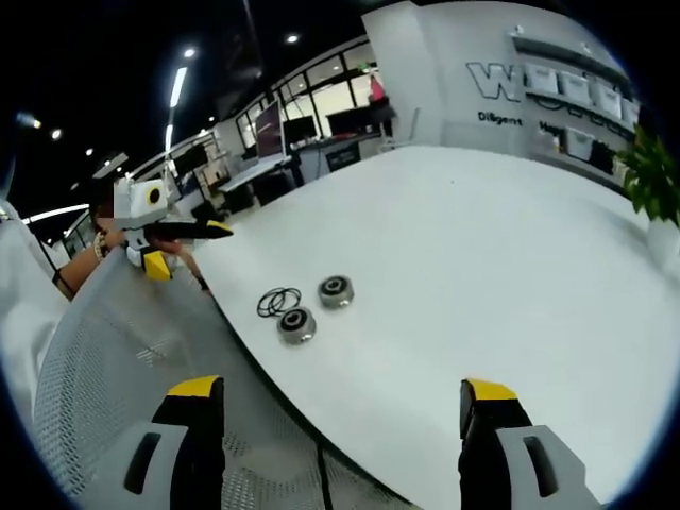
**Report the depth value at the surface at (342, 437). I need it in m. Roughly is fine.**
0.14 m

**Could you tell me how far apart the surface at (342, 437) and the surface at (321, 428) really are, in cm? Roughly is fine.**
2 cm

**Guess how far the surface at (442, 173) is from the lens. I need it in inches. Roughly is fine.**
23 in

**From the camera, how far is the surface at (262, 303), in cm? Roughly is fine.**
30 cm

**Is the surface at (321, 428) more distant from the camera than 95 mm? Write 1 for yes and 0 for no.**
1

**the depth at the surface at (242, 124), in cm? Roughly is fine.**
378 cm

